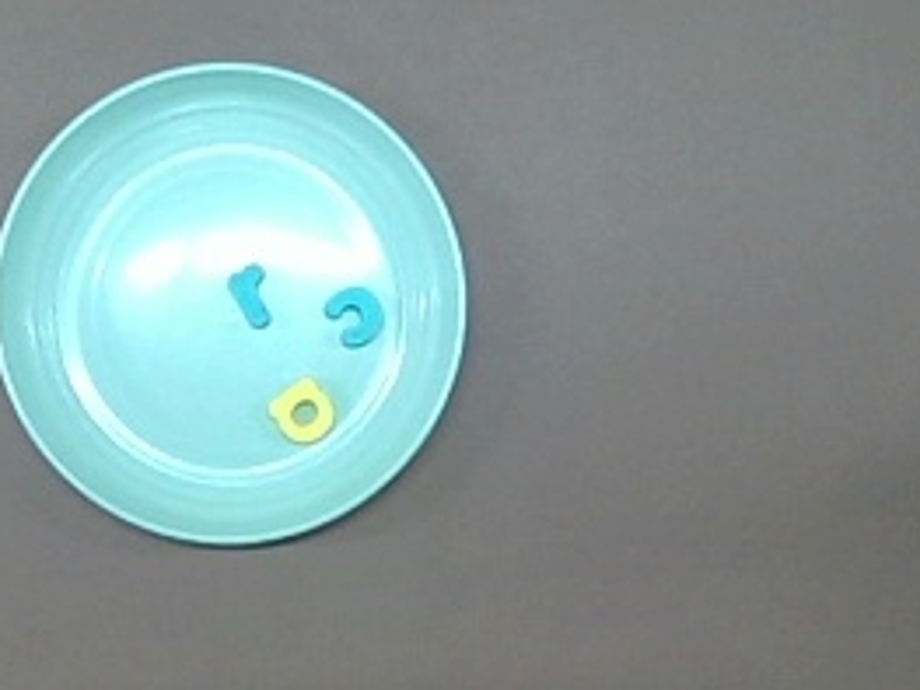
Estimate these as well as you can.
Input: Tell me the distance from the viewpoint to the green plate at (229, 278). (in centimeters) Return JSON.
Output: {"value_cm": 57.9}
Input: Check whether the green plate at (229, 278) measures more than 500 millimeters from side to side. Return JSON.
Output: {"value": false}
